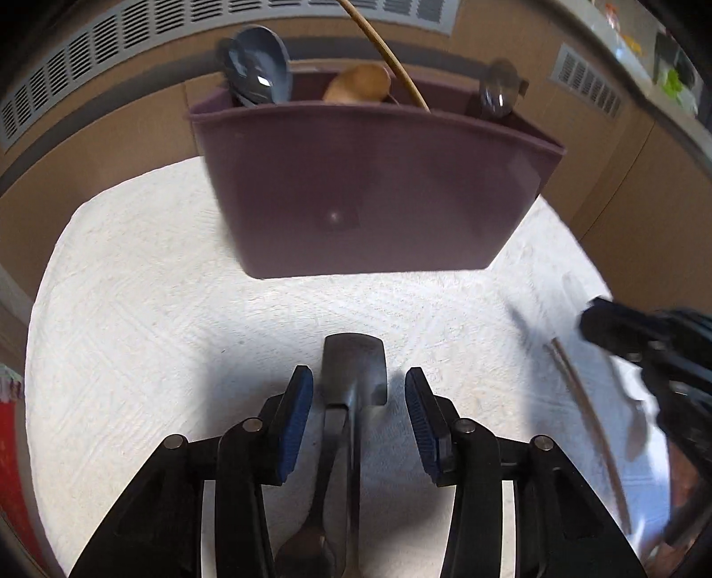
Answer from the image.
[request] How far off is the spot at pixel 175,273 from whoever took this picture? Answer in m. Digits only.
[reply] 0.153
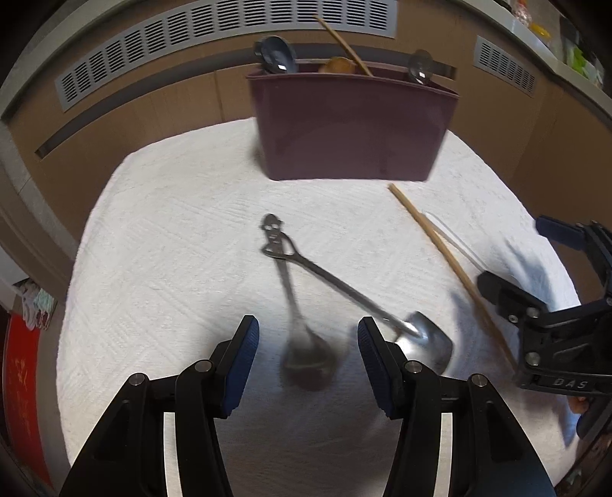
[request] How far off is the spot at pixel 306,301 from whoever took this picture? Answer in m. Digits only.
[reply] 0.145
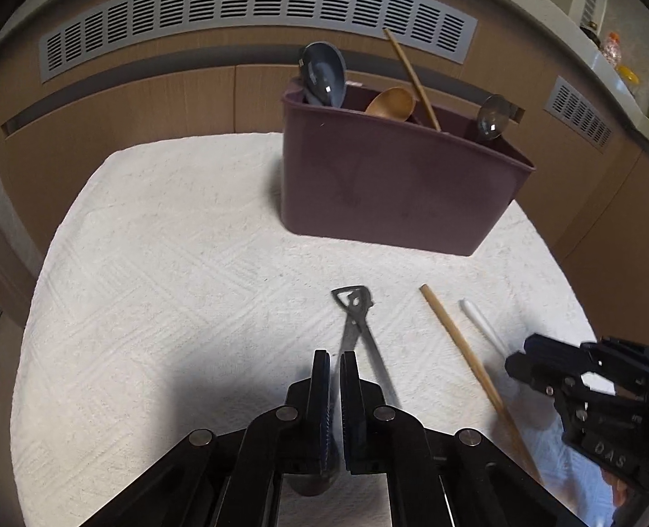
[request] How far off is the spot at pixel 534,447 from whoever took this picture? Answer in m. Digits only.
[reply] 0.120
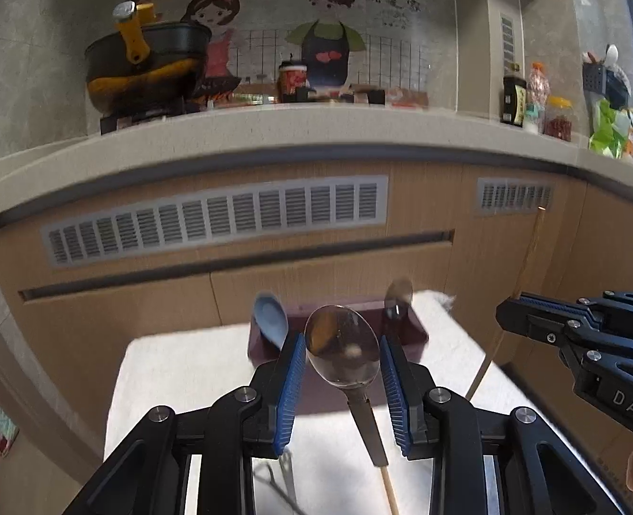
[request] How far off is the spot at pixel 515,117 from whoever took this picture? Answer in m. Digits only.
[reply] 0.711
